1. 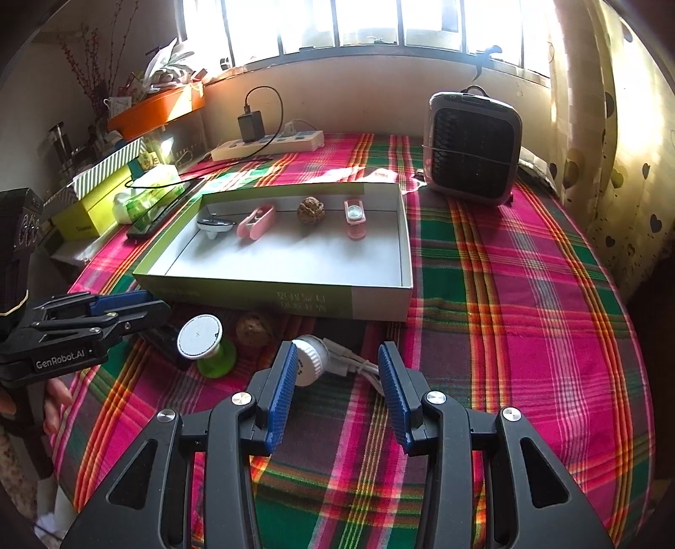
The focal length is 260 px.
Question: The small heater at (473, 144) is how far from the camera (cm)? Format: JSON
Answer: {"answer_cm": 22.7}

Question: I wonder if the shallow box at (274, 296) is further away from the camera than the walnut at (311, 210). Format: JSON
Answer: {"answer": false}

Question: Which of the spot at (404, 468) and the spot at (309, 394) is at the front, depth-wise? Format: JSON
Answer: {"answer": "spot at (404, 468)"}

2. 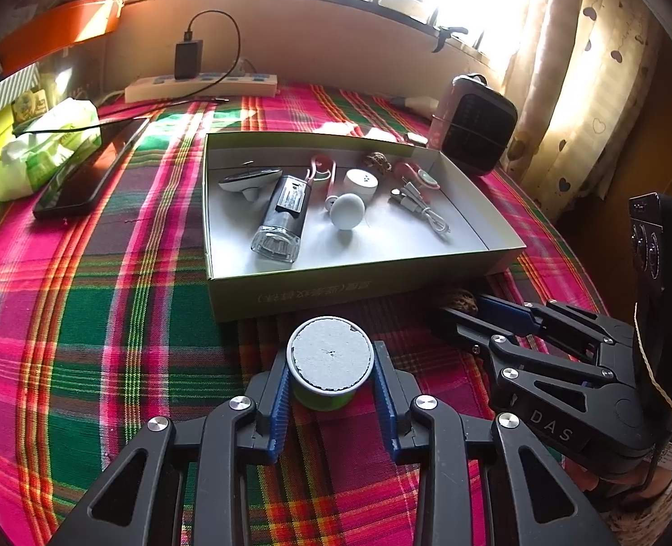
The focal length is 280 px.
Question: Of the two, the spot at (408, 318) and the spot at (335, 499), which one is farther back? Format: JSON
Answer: {"answer": "spot at (408, 318)"}

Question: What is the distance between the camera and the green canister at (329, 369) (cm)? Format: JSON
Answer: {"answer_cm": 10.1}

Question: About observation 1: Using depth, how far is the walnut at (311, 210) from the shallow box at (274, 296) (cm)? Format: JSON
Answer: {"answer_cm": 10.9}

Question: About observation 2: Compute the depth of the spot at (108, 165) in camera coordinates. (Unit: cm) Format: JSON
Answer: {"answer_cm": 17.0}

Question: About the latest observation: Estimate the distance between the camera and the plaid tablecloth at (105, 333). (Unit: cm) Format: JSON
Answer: {"answer_cm": 10.7}

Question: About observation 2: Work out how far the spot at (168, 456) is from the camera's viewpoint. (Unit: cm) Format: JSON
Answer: {"answer_cm": 5.2}

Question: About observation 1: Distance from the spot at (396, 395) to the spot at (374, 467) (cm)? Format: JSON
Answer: {"answer_cm": 6.9}

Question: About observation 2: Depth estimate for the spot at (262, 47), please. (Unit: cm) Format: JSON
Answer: {"answer_cm": 39.4}

